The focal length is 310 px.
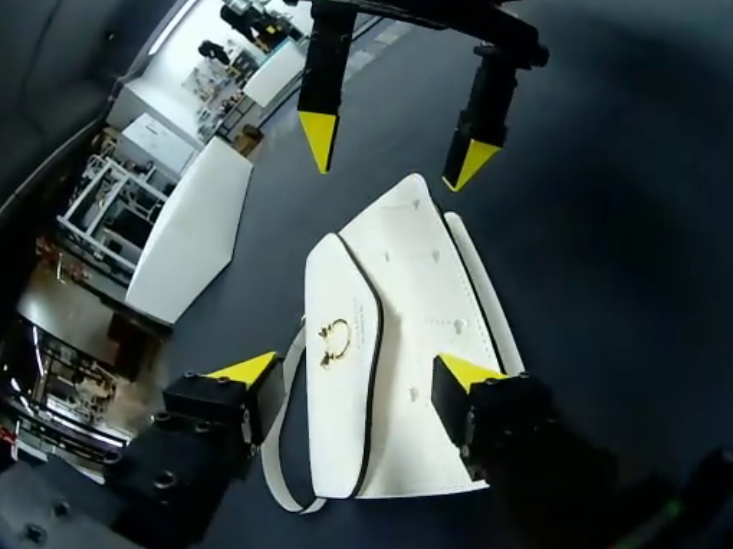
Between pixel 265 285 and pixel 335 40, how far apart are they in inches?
13.54

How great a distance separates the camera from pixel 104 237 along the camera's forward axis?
2.354 meters

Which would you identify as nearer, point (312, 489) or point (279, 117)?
point (312, 489)

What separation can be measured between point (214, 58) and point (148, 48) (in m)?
1.346

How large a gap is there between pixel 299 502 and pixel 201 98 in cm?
622.3

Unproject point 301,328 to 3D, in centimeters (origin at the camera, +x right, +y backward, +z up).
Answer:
(-6.7, -30.5, -5.6)

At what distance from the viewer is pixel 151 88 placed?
3.845 metres

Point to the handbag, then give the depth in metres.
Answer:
[400, 342], 0.165 metres

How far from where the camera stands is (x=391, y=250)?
202 millimetres

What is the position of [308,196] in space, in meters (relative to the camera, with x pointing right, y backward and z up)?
(-0.088, -0.445, 0.118)

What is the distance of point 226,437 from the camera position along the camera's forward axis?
66mm

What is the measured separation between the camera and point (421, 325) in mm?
162

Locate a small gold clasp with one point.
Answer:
(335, 342)

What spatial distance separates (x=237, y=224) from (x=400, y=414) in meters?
0.572

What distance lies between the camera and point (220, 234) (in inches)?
21.39

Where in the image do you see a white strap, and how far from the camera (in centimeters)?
(273, 464), 24.5 centimeters

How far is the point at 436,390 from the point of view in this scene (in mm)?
104

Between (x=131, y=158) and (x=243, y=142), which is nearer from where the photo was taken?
(x=131, y=158)

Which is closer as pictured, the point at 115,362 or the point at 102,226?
the point at 102,226

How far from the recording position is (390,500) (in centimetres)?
16.9
